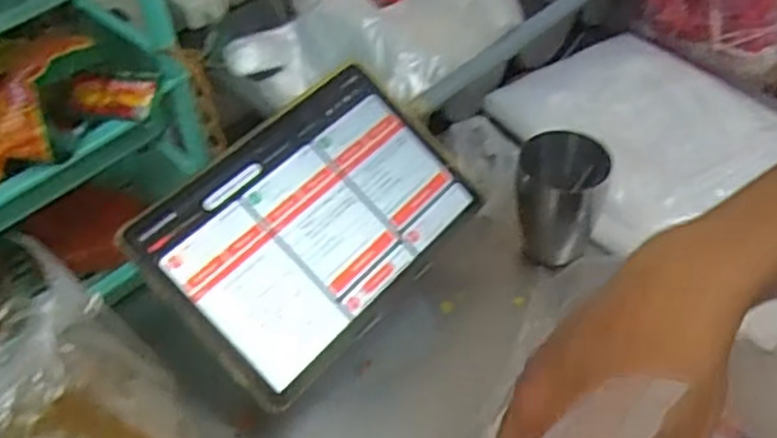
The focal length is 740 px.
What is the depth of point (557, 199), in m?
0.598
